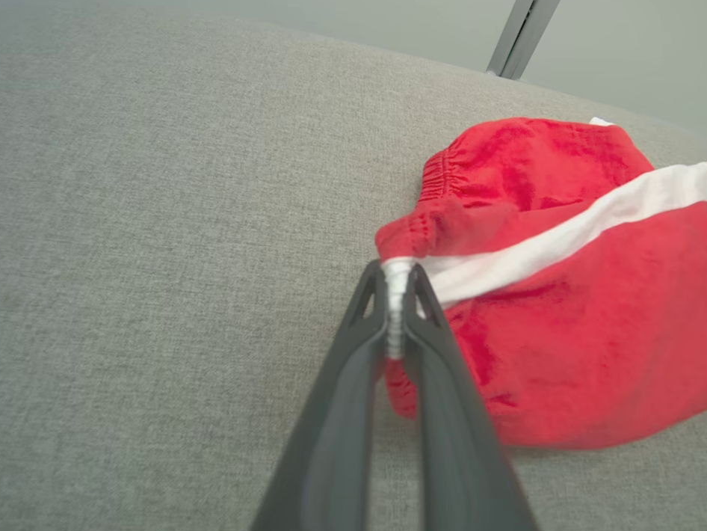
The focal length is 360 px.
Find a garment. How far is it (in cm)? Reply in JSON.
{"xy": [687, 333], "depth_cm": 16.3}
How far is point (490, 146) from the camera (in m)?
0.226
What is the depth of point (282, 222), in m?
0.192
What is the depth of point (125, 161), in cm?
19.6
